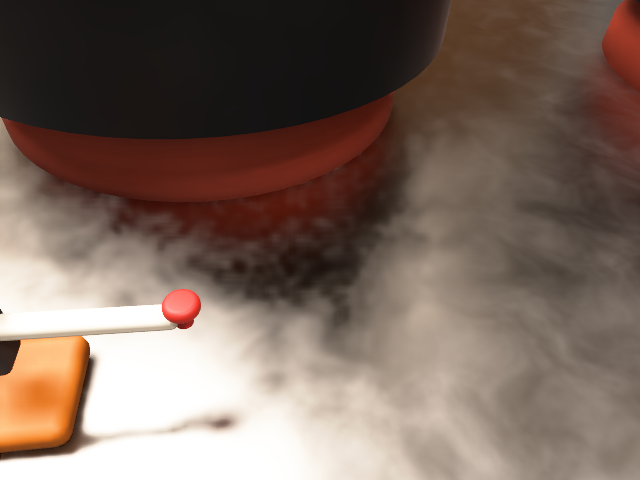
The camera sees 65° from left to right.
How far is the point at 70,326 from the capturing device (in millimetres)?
257

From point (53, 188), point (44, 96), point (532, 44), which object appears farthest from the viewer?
point (532, 44)

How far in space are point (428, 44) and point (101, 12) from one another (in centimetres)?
26.2

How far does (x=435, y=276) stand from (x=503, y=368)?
8.8cm

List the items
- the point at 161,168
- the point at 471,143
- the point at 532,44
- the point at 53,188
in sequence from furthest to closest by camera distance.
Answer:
the point at 532,44 > the point at 471,143 > the point at 53,188 > the point at 161,168

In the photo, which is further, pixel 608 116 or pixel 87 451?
pixel 608 116

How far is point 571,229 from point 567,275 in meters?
0.059

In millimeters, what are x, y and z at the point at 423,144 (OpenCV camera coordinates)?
(109, -100, 528)

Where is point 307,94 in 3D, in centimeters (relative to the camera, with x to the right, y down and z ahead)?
(-0.9, -10.4, 36.0)

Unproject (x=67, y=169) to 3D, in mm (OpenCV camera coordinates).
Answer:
(-223, -62, 445)

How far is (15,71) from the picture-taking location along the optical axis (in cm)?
32.8

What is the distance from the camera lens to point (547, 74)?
25.83 inches

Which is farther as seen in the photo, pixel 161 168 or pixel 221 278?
pixel 161 168

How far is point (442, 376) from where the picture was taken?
1.095 ft

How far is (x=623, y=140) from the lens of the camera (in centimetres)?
55.0

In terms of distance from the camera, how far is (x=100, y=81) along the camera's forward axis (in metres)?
0.323

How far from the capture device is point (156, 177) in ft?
1.401

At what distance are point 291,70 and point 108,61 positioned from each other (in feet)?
0.380

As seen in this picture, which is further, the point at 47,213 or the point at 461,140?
the point at 461,140

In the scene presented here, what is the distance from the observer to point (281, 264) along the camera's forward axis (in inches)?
15.69

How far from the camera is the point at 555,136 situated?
0.550 meters

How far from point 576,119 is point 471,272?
0.975 feet

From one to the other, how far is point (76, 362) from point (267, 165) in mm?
218
